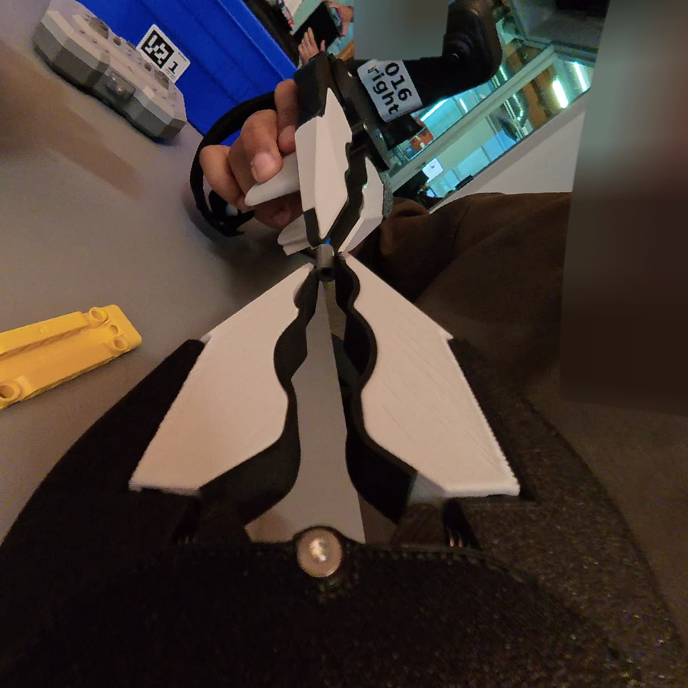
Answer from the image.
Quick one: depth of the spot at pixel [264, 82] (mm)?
About 351 mm
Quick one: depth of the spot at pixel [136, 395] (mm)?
About 80 mm
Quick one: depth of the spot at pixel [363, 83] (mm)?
About 241 mm
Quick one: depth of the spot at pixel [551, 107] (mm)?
About 3807 mm
